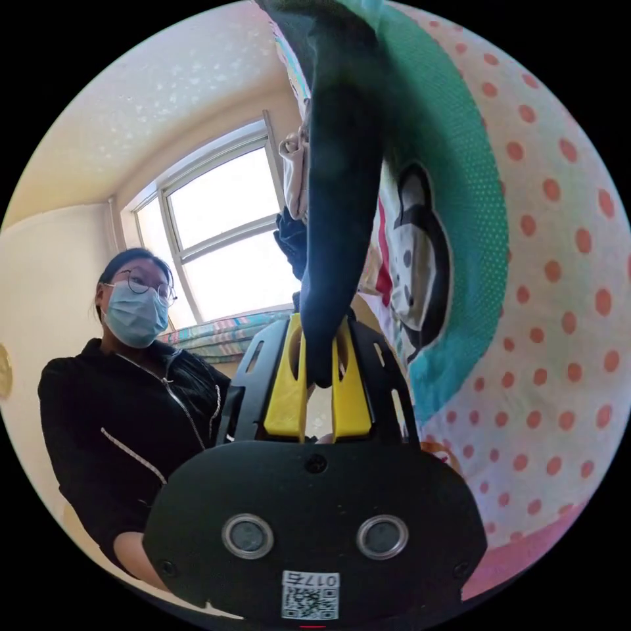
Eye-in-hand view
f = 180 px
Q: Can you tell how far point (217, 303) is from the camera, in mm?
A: 1772 mm
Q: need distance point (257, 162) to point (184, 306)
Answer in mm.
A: 1676 mm
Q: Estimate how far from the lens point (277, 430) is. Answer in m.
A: 0.060 m
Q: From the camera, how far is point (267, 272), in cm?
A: 161.1 cm
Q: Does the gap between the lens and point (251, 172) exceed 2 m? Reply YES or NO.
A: NO
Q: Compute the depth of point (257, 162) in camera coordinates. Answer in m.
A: 1.203 m
